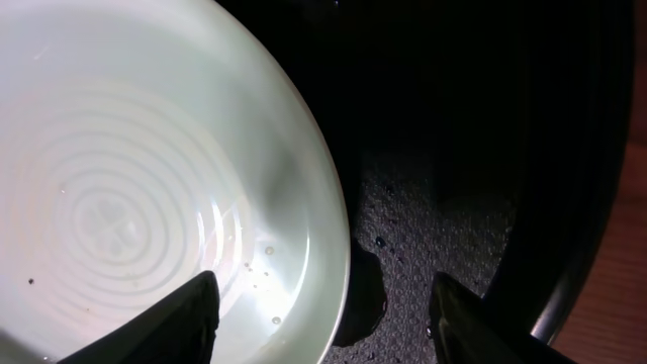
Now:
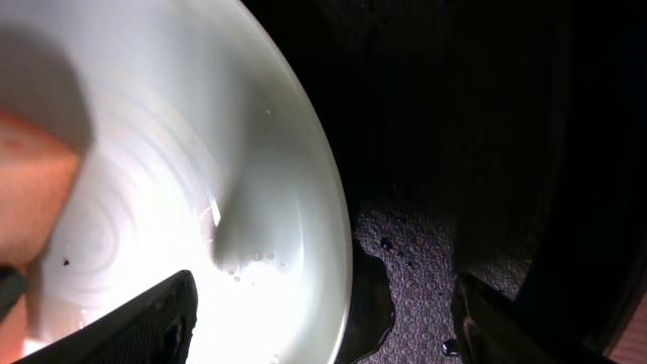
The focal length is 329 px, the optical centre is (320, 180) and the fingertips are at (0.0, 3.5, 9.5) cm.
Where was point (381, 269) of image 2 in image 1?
[376, 263]
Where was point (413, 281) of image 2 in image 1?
[403, 274]
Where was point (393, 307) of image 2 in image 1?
[385, 296]
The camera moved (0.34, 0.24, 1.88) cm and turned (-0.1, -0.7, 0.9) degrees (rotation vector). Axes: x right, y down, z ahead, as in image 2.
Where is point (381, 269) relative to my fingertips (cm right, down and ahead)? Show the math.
In image 1: (376, 263)
Lens distortion: small
Corrected for the turn = (376, 263) rotated by (0.1, 0.7, -0.9) degrees = (381, 262)
Disparity in y = 262 - 269 = -7 px, too small to triangulate
Depth ~ 10.2 cm
Right of the camera = (x - centre x) * depth / focal length = (381 - 320) * 10.2 / 329 = 1.9 cm
Down from the camera = (y - centre y) * depth / focal length = (269 - 180) * 10.2 / 329 = 2.8 cm
Offset = (right, down, depth) - fingertips = (1.9, 2.8, 10.2) - (0.0, 3.5, 9.5) = (1.9, -0.7, 0.7) cm
Between the fingers? maybe
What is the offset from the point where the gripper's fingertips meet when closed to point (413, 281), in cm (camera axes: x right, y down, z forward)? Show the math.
In image 1: (403, 274)
Lens distortion: small
Corrected for the turn = (403, 274) rotated by (0.1, 0.7, -0.9) degrees = (409, 272)
Disparity in y = 272 - 281 = -9 px, too small to triangulate
Depth ~ 10.2 cm
Right of the camera = (x - centre x) * depth / focal length = (413 - 320) * 10.2 / 329 = 2.9 cm
Down from the camera = (y - centre y) * depth / focal length = (281 - 180) * 10.2 / 329 = 3.1 cm
Offset = (right, down, depth) - fingertips = (2.9, 3.1, 10.2) - (0.0, 3.5, 9.5) = (2.9, -0.4, 0.7) cm
Between the fingers? maybe
